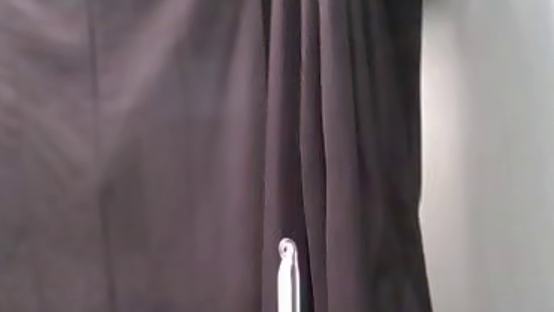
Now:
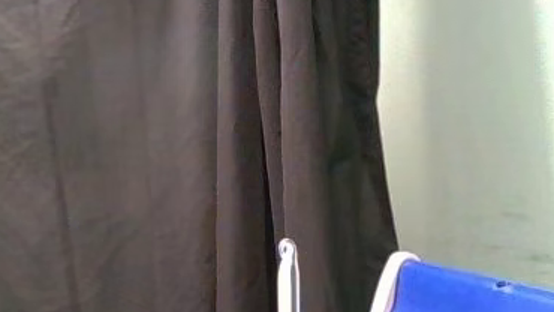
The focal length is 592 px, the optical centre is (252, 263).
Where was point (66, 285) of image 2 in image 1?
out of view
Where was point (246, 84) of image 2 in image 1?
[291, 197]
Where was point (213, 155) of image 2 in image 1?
[258, 261]
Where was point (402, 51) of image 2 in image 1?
[442, 159]
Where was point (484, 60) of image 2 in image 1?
[524, 178]
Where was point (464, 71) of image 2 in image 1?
[505, 185]
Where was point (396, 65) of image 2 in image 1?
[437, 171]
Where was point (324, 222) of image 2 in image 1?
out of view
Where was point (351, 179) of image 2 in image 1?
[393, 292]
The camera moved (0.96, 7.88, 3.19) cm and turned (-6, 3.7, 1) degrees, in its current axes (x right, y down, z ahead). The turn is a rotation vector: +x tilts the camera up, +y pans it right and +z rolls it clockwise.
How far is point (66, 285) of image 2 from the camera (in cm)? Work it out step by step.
Match in image 1: out of view, so can't triangulate
Estimated depth ≈ 123.8 cm
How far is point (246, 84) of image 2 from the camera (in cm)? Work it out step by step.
Match in image 1: (291, 197)
Lens distortion: small
With the camera's turn undone = (291, 197) rotated by (6, -3.7, -1) degrees = (251, 133)
Shift in y = 133 − 84 = 49 px
Pixels from centre = 133 − 263 = -130 px
Depth = (focal length × move down − pixels from centre × move ahead) / shift = (592 × 7.88 − (-130) × 3.19) / 49 = (4664.96 − (-414.7)) / 49 = 5079.66 / 49 = 103.7 cm
